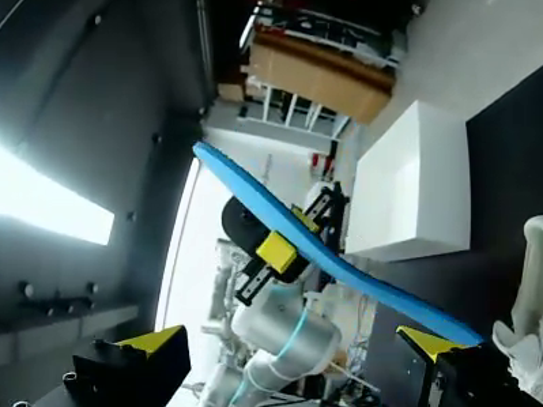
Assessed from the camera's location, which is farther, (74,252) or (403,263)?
(74,252)

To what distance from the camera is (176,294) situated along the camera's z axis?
464.9 cm

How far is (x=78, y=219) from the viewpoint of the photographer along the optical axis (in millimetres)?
1777

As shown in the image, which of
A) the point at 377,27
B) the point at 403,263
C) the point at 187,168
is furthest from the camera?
the point at 187,168

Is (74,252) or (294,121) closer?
(74,252)

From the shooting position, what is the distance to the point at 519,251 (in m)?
0.332

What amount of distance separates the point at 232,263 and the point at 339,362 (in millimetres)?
1770

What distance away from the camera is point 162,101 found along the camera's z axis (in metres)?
4.750

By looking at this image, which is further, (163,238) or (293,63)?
(163,238)

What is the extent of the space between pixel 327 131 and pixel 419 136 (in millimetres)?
4870

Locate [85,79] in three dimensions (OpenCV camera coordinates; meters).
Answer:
(-2.071, -1.408, 2.490)

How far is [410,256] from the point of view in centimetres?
66.0

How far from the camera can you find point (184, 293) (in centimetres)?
465.5

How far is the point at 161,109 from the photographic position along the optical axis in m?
4.829

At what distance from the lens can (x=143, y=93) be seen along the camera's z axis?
3955 millimetres

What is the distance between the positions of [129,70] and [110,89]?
0.444 metres

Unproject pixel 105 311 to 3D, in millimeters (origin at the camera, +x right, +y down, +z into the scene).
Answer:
(-2358, 1429, 3348)

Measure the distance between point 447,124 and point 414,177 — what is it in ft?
0.549

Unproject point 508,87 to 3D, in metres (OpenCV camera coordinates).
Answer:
(1.357, -0.731, 1.165)

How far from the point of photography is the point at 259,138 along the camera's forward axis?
17.037 ft

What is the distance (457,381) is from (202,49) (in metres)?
4.856

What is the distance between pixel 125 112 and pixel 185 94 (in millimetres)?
1461

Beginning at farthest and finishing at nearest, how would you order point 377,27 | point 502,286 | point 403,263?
point 377,27 → point 403,263 → point 502,286
